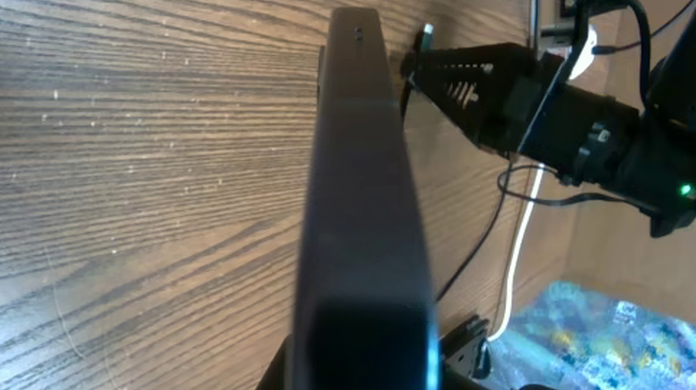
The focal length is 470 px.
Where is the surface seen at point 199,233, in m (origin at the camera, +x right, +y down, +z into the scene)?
(-0.085, 0.022, 0.264)

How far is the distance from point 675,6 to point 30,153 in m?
0.934

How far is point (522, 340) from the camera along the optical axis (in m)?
1.043

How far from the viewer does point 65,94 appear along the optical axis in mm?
193

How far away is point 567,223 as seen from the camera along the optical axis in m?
0.879

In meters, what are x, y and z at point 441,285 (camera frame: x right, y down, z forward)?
(0.103, 0.101, 0.529)

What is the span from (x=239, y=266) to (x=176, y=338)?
0.184ft

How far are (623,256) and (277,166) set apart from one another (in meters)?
0.825

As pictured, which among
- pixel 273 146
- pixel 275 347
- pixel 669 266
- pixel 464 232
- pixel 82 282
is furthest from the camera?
pixel 669 266

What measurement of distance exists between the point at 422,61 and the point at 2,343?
30.6 centimetres

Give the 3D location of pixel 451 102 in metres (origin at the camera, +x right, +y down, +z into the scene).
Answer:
(0.072, -0.065, 0.335)

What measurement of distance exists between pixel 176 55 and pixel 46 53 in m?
0.059

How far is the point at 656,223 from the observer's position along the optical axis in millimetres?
316

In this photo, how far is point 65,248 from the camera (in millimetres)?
208

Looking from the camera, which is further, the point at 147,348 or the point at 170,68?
the point at 147,348

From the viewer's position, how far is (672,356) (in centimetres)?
87.5

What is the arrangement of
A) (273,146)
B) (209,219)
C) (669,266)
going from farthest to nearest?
(669,266), (273,146), (209,219)

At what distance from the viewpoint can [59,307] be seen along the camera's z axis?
0.212m

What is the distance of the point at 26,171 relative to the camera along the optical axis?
0.188 metres

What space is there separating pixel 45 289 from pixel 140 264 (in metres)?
0.046

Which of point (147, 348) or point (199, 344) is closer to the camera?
point (147, 348)

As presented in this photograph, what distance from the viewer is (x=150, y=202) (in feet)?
0.772

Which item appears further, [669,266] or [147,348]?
[669,266]
